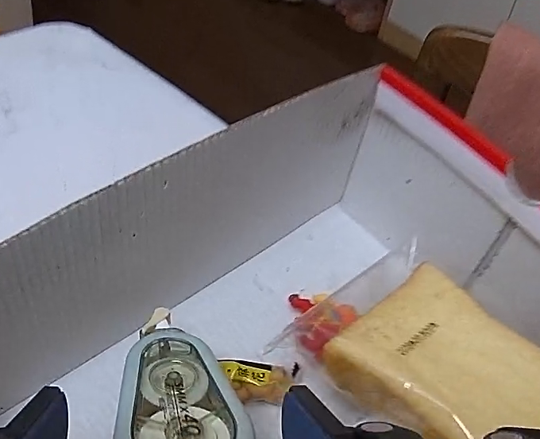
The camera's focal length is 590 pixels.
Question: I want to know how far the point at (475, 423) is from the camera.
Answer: In this image, the depth of the point at (475, 423) is roughly 22 cm.

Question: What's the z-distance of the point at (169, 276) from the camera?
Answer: From the look of it, the point at (169, 276) is 28 cm from the camera.

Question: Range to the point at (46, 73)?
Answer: The camera is separated from the point at (46, 73) by 43 cm.

